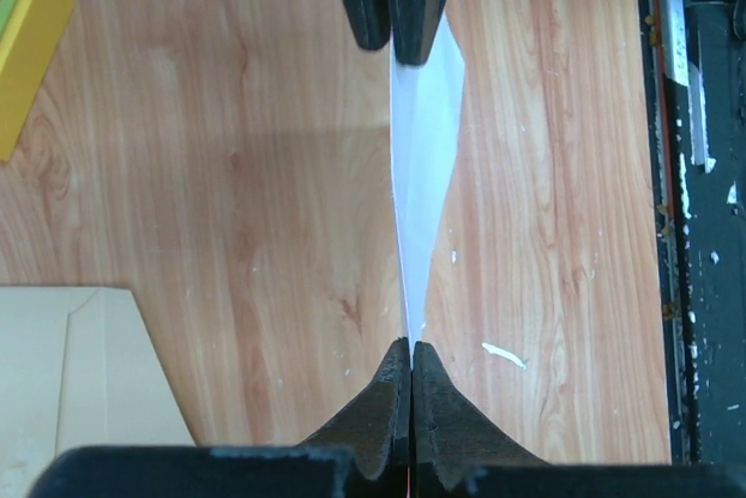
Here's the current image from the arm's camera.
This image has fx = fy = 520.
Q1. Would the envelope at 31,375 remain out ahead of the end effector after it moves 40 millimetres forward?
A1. Yes.

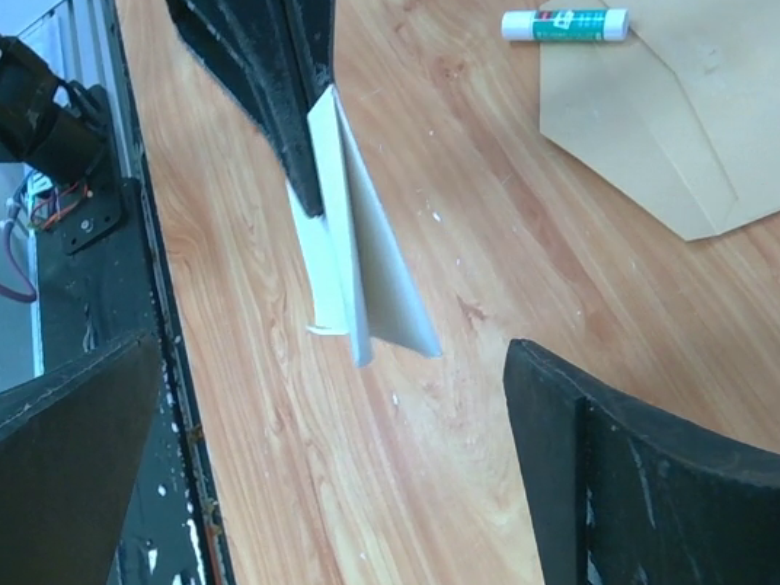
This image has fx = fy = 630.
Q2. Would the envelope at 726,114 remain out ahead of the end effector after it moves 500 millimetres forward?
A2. No.

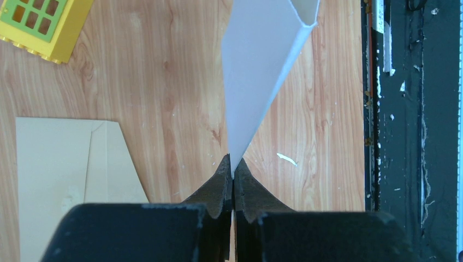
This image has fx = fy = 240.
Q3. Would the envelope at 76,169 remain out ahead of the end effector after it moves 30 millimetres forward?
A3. Yes.

